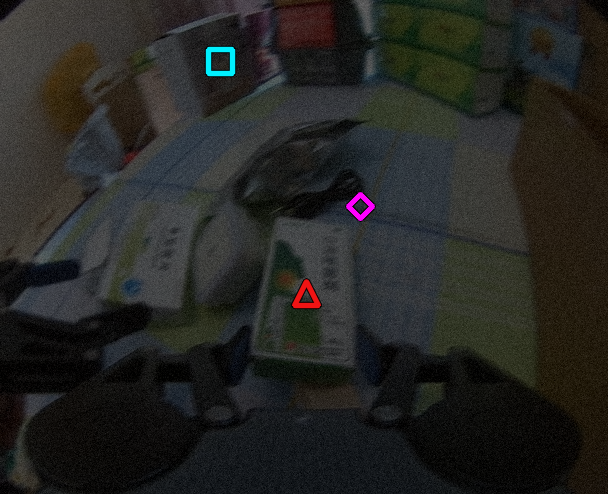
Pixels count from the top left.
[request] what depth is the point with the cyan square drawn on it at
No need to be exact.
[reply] 41cm
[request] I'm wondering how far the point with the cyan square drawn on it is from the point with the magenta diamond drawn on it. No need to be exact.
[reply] 40cm
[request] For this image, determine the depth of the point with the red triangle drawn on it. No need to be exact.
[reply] 14cm
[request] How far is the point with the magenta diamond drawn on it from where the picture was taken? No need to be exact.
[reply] 26cm
